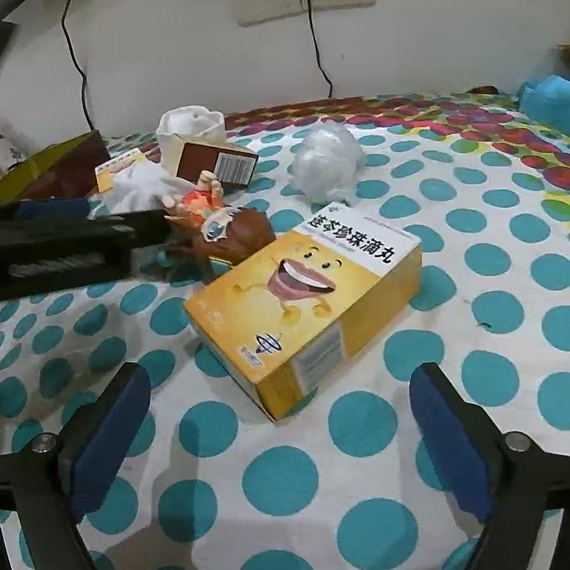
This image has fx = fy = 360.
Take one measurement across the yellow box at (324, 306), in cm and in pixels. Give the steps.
Physical size ≈ 5.6 cm
Opposite edges: (270, 244), (361, 348)
Apparent size = sqrt((361 - 270)^2 + (348 - 244)^2) = 138 px
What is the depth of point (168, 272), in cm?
21.1
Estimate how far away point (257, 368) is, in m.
0.110
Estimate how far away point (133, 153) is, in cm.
32.9
